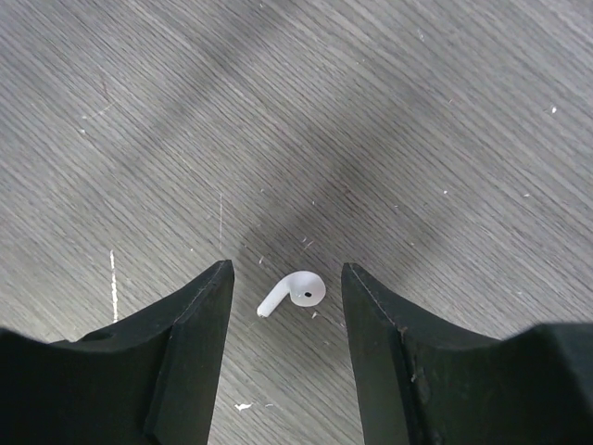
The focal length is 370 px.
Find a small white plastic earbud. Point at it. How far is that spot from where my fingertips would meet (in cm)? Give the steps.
Where the fingertips would meet: pixel (286, 270), depth ≈ 14.9 cm
Small white plastic earbud: pixel (306, 286), depth ≈ 16.2 cm
Forward = object depth − fingertip depth = 16.2 − 14.9 = 1.3 cm
Right of the fingertips ≈ 0.9 cm
Down from the fingertips ≈ 0.9 cm
Total distance = √(forward² + right² + down²) = √(1.3² + 0.9² + 0.9²) = 1.8 cm
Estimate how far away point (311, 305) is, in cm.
16.4
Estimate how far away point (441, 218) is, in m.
0.154
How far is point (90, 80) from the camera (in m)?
0.168
